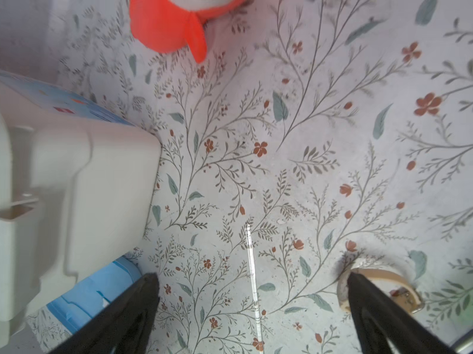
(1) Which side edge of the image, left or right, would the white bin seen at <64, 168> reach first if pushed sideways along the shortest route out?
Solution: left
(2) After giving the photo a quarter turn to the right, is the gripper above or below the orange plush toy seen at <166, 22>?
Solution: below
